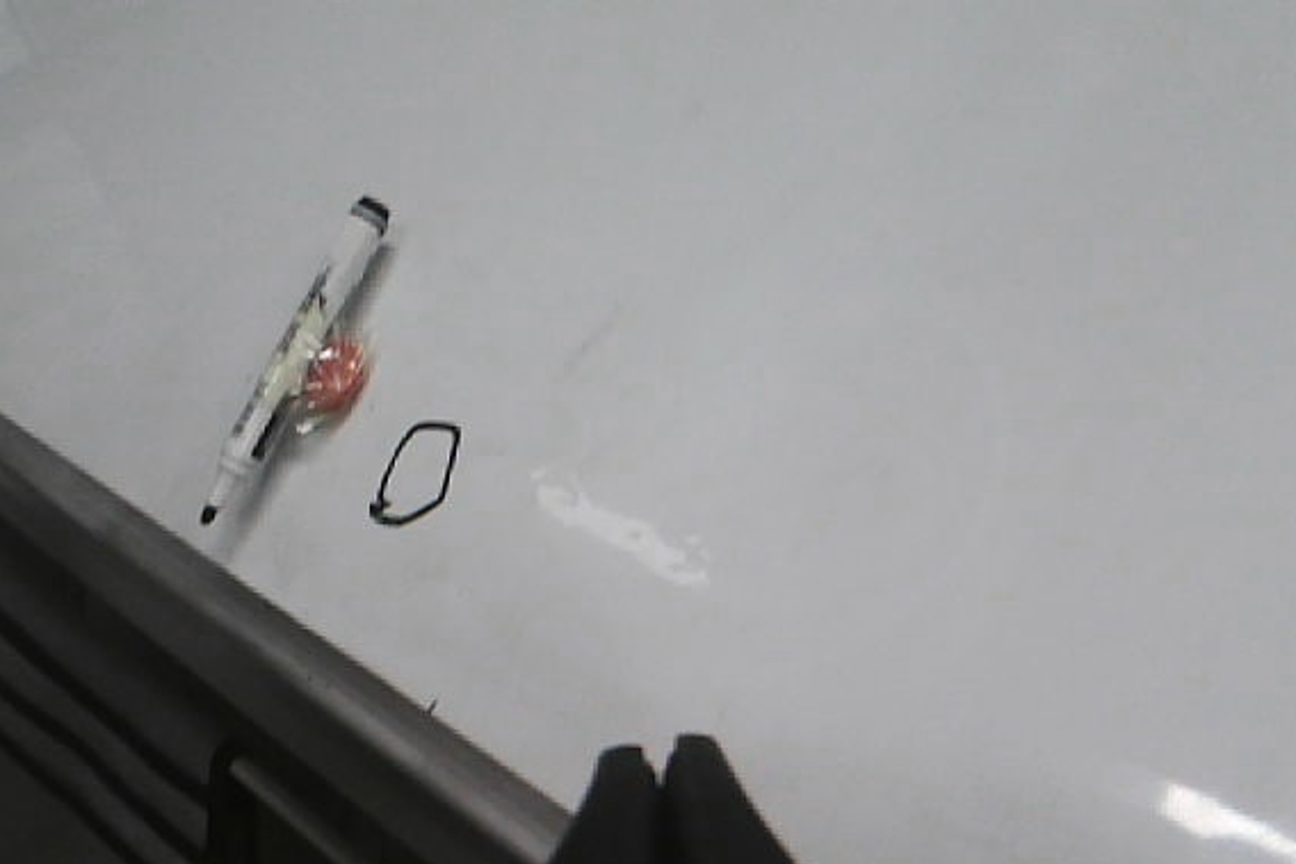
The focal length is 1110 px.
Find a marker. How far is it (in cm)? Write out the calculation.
Pixel: (261, 420)
Edge pixels: (207, 523), (377, 200)
Apparent size = √((377 − 207)² + (523 − 200)²) = 365 px
Real size ≈ 14.2 cm
Distance = focal length × real size ÷ apparent size = 1110 × 14.2 ÷ 365 = 43.2 cm
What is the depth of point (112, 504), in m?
0.486
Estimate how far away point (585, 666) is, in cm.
35.5
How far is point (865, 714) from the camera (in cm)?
30.9
